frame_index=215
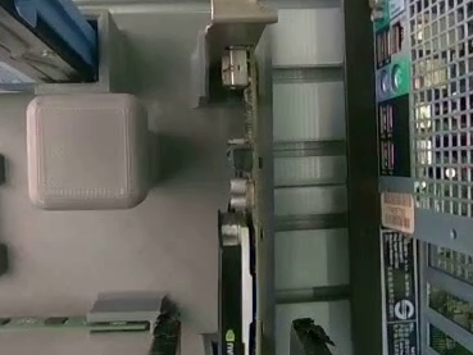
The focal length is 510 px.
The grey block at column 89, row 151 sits 4.8 in from the camera.
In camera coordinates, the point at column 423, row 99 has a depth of 8.4 in.
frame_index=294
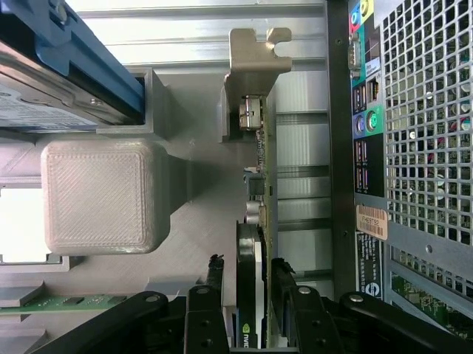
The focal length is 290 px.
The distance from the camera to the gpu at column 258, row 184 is 5.5 in.
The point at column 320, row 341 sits 2.9 in from the camera.
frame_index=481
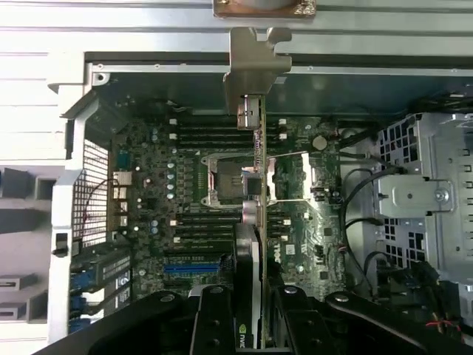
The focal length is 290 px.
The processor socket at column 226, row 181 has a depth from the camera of 15.6 in.
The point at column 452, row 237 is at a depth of 12.8 in.
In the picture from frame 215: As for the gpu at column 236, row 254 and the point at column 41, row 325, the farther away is the point at column 41, row 325.
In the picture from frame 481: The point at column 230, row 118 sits 15.9 in from the camera.
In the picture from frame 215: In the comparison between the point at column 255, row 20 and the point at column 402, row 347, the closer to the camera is the point at column 255, row 20.
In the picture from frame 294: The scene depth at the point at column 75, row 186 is 2.7 in.
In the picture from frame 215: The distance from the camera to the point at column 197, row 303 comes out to 10.5 in.
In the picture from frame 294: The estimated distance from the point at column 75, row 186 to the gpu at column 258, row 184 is 3.4 in.
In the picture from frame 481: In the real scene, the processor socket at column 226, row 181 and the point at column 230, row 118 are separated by 3.5 in, point to point.
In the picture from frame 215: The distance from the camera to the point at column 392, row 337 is 10.4 in.
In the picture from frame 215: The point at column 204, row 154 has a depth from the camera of 10.4 in.
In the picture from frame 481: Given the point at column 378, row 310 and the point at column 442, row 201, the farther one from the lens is the point at column 442, row 201.
